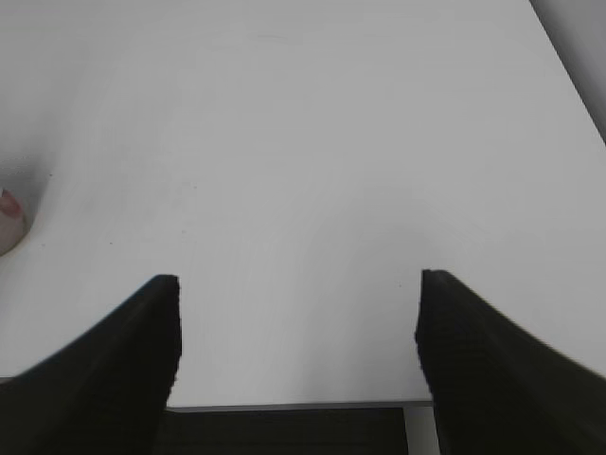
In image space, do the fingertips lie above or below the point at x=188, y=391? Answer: above
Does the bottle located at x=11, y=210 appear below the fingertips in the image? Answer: no
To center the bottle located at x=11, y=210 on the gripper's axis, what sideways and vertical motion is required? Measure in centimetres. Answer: left 25.0 centimetres, down 9.9 centimetres
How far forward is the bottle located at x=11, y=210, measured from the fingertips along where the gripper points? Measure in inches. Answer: 11.2 inches
